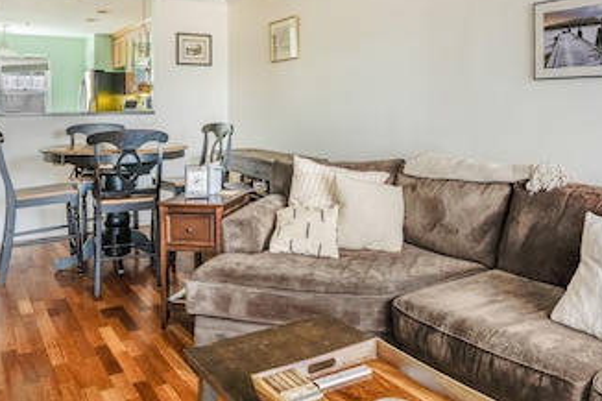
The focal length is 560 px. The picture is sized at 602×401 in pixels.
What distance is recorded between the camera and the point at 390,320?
7.54 ft

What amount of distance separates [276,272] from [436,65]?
5.28 feet

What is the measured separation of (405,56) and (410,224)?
120cm

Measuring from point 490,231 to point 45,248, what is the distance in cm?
373

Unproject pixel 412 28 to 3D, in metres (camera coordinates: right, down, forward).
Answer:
(0.70, -1.07, 3.37)

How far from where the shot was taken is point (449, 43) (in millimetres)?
3129

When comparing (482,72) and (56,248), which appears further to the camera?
(56,248)

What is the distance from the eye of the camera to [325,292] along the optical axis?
2.39m

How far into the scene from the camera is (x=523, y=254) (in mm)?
2331

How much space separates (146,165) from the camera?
376cm

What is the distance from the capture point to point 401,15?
3.45 m

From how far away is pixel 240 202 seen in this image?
3170 mm

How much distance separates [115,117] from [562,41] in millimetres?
4027

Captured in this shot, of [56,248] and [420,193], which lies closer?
[420,193]

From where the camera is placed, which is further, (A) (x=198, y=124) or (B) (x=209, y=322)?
(A) (x=198, y=124)

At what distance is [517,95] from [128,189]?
251cm

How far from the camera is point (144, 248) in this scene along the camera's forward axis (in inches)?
165

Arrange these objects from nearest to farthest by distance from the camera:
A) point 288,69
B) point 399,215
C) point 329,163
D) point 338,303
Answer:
point 338,303 → point 399,215 → point 329,163 → point 288,69

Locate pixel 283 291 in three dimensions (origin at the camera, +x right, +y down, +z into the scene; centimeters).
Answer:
(-7, 38, 246)

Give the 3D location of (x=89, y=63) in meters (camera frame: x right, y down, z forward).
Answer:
(-3.34, -2.19, 8.93)

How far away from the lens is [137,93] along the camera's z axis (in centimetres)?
629

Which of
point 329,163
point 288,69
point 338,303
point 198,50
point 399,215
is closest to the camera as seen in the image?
point 338,303

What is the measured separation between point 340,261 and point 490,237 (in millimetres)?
690
